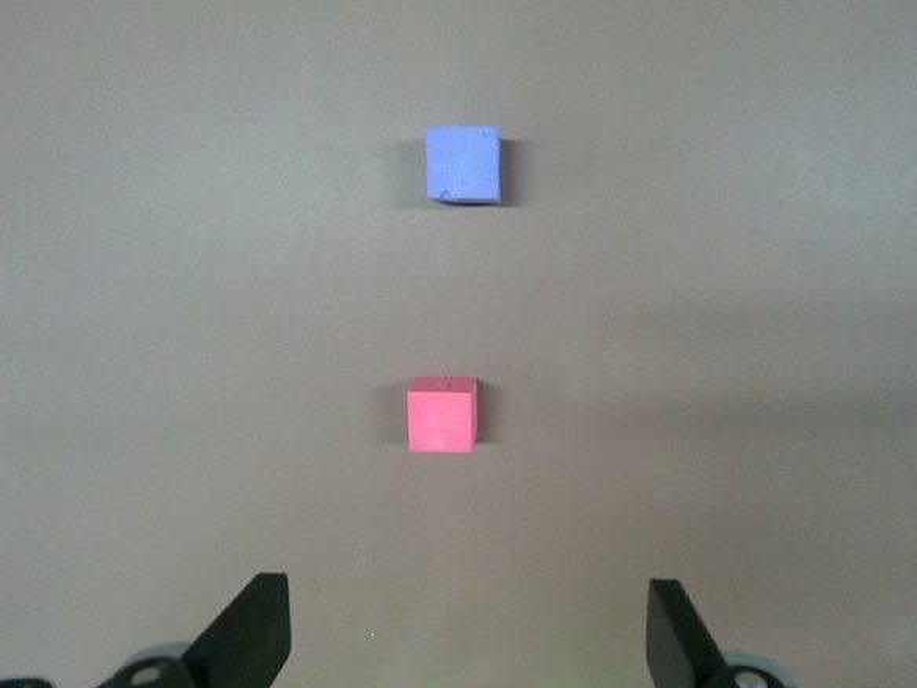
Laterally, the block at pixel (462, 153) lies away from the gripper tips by 3 centimeters left.
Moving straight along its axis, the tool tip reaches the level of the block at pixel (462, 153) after 37 centimeters.
